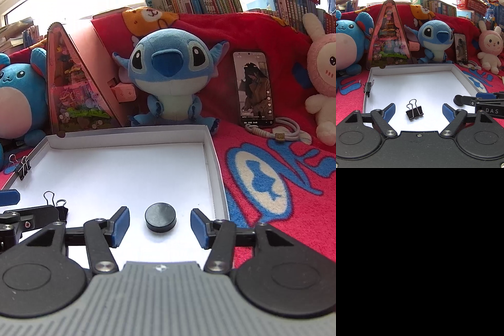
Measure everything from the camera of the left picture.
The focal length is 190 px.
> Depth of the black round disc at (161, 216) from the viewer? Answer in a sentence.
Its depth is about 0.197 metres.
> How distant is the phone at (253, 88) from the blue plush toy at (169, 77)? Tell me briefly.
Straight line: 0.183 metres.
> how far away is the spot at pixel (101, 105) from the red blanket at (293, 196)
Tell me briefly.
Looks like 0.342 metres.
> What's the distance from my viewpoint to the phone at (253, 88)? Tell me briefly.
Approximately 0.337 metres.
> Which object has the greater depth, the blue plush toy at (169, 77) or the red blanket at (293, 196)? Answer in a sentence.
The blue plush toy is farther.
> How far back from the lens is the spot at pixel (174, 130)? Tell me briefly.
About 0.300 metres.
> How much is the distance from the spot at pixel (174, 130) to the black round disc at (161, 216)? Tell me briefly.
Around 0.151 metres.
